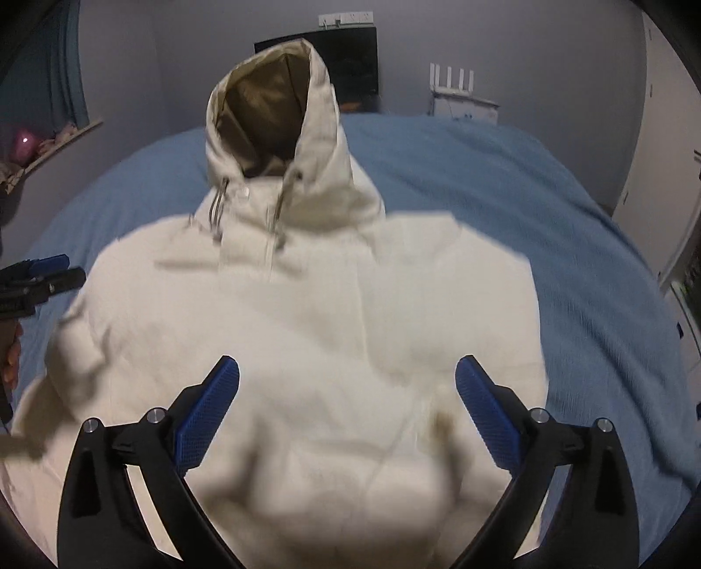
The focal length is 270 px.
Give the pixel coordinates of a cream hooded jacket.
(316, 315)
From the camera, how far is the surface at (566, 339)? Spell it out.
Eight inches
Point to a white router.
(460, 96)
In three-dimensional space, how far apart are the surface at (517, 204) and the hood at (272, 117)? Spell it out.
Fifteen inches
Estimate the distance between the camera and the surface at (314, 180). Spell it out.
Ten inches
